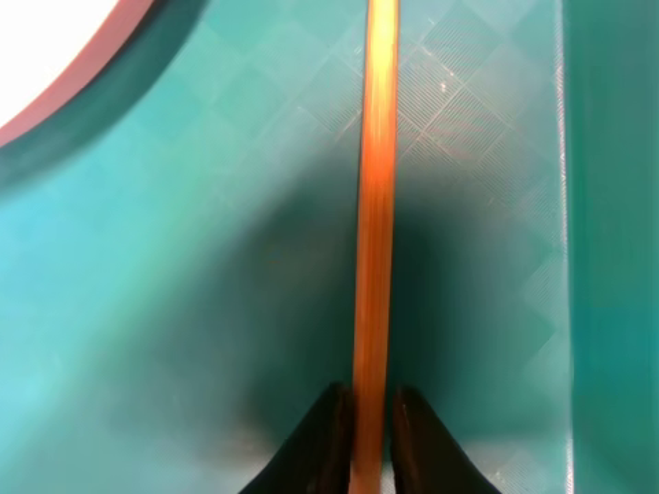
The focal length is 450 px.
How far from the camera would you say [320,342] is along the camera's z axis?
0.098 meters

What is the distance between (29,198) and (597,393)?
13.0 centimetres

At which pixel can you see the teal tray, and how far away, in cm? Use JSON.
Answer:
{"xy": [140, 316], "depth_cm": 10.4}

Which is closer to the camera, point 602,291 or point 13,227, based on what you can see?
point 602,291

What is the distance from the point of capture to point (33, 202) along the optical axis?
0.105 metres

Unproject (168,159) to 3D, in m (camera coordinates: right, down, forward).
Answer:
(-0.035, -0.019, 0.100)

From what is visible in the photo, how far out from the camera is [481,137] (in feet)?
0.297

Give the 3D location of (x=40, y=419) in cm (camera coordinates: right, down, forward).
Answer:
(-6.7, 4.0, 10.9)

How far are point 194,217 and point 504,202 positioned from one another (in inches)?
2.63

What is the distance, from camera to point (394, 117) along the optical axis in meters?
0.090

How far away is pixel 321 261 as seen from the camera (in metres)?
0.097

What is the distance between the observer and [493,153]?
9.0 centimetres

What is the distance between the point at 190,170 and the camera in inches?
3.91

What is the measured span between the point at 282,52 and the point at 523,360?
0.274ft

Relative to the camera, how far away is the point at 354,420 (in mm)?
92

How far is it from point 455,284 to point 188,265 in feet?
0.191

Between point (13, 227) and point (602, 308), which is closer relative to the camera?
point (602, 308)

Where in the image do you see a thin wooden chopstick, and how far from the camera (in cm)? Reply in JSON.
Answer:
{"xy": [376, 206], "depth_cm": 9.0}
